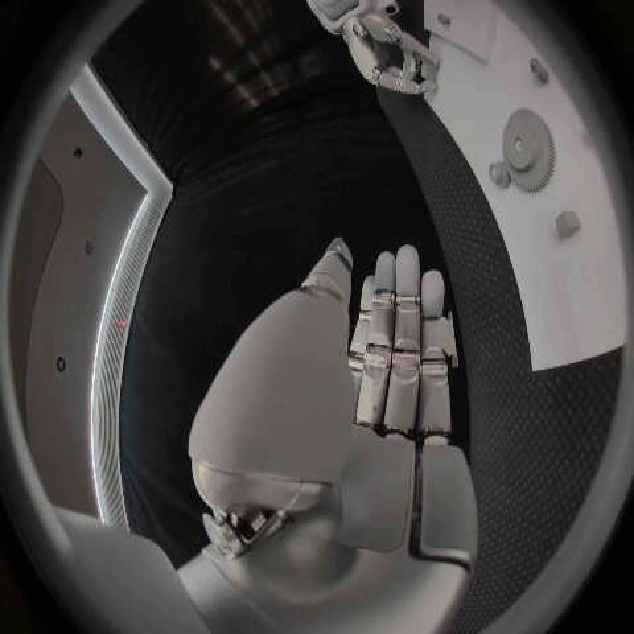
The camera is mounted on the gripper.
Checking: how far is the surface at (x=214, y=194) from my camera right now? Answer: 39 inches
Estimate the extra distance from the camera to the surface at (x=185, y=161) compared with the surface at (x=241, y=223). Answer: 10 inches
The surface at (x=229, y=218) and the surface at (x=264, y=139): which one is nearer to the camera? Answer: the surface at (x=229, y=218)
